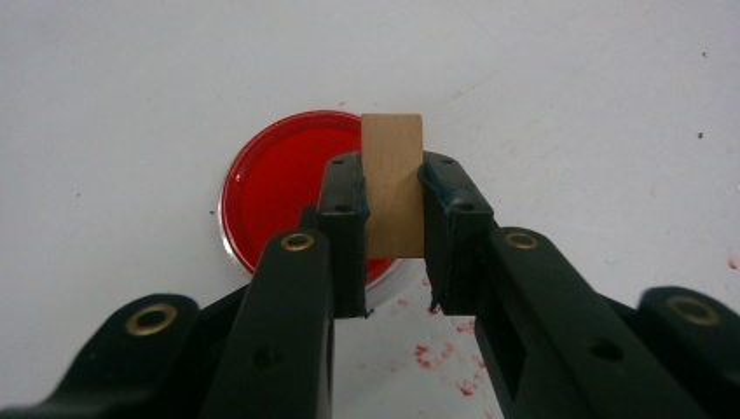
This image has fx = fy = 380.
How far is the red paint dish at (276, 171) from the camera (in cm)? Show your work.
Physical size ≈ 6.6 cm
Edges: (223, 237), (337, 112)
Apparent size = √((337 − 223)² + (237 − 112)²) = 169 px
Depth = focal length × physical size ÷ apparent size = 380 × 6.6 ÷ 169 = 14.8 cm
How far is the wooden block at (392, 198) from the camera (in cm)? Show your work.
Physical size ≈ 3.9 cm
Edges: (391, 113), (393, 257)
Apparent size = √((393 − 391)² + (257 − 113)²) = 144 px
Depth = focal length × physical size ÷ apparent size = 380 × 3.9 ÷ 144 = 10.3 cm
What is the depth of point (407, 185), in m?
0.103
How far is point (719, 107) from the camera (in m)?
0.170
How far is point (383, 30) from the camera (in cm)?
18.8
